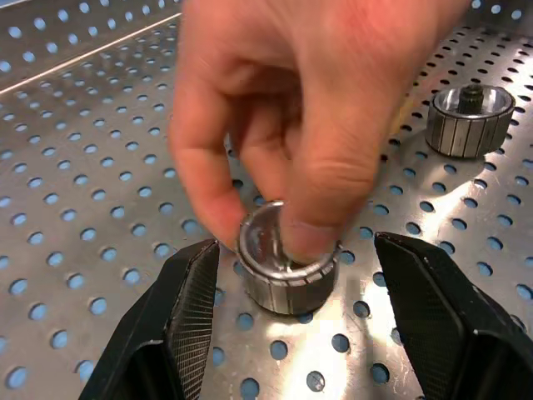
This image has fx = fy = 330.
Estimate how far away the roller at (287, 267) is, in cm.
12.3
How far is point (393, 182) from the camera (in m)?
0.18
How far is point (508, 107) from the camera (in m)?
0.17
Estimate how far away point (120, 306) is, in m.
0.14
